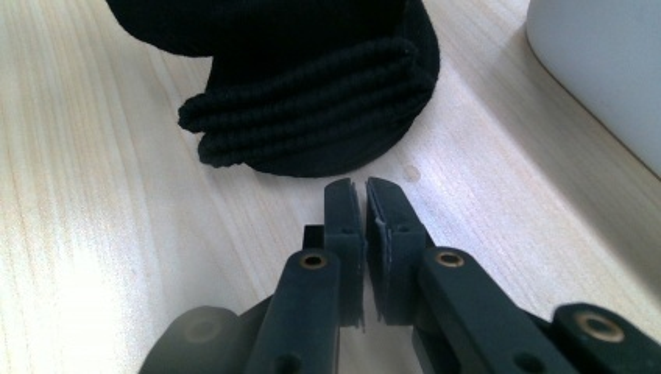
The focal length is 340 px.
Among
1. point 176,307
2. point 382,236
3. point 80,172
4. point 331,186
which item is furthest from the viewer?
point 80,172

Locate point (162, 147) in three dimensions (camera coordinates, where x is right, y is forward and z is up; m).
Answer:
(-0.066, 0.133, 0.016)

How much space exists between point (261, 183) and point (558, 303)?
10.2cm

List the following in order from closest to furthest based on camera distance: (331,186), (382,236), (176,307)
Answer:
(382,236) < (331,186) < (176,307)

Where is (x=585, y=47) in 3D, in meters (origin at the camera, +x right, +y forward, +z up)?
(0.080, 0.106, 0.044)

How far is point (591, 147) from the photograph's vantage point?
11.5 cm

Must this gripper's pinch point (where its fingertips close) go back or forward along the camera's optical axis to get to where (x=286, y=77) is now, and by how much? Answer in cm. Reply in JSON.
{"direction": "back", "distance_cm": 2.0}

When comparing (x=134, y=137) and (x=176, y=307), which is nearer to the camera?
(x=176, y=307)

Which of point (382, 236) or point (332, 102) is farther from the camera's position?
point (332, 102)

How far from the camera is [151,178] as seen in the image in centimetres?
12.8

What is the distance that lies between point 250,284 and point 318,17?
82mm

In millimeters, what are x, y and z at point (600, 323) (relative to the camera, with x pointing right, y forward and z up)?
(41, 51, -21)

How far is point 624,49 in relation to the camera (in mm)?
96

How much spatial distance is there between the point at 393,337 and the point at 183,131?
0.354ft

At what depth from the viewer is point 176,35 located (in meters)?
0.090

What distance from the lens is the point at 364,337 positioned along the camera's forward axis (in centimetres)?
10.0

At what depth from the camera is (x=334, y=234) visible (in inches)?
2.50

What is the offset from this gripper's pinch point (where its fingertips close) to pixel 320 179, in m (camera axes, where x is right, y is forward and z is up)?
(-0.012, 0.009, 0.009)

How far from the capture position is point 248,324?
0.178 feet

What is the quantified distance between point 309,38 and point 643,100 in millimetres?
98

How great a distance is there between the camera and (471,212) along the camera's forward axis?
112mm

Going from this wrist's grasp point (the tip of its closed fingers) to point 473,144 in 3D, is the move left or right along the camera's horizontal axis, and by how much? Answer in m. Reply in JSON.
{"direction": "right", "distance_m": 0.042}

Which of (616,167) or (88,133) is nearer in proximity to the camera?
(616,167)

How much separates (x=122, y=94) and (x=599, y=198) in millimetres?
185

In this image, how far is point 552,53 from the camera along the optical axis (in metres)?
0.119

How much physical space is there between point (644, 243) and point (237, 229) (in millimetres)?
129

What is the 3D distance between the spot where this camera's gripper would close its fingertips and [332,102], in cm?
3.6
